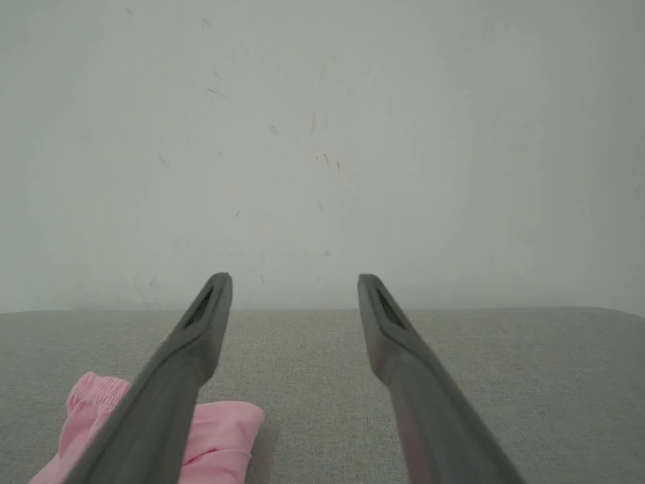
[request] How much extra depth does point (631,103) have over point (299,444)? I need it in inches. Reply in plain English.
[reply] It's 8.2 inches deeper.
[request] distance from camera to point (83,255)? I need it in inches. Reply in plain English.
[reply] Depth: 25.0 inches.
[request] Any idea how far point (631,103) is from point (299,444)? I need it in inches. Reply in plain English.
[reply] Estimated: 23.9 inches.
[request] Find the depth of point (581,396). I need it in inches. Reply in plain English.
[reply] Its depth is about 12.0 inches.
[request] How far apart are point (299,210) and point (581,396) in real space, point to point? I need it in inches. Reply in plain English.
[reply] Straight line: 16.6 inches.
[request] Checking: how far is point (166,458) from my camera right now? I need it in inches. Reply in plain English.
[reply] It's about 2.3 inches away.
